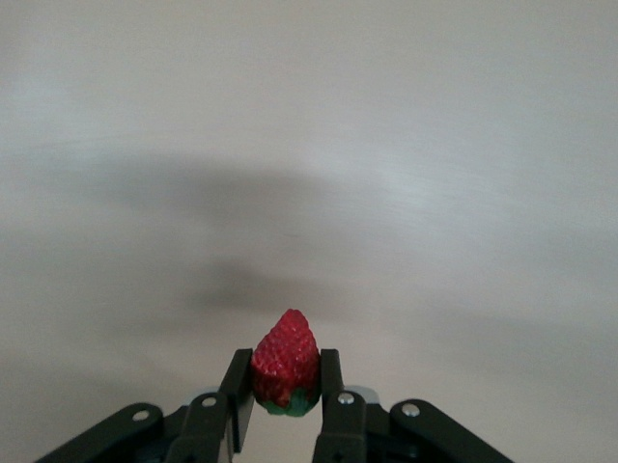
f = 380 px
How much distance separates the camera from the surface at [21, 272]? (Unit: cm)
28.9

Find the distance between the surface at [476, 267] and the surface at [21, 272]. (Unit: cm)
34.9

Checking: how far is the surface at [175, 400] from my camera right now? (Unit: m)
0.297

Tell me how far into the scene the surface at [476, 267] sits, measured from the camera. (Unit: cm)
27.5

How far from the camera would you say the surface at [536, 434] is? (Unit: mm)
289

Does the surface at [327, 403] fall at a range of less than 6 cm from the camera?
no

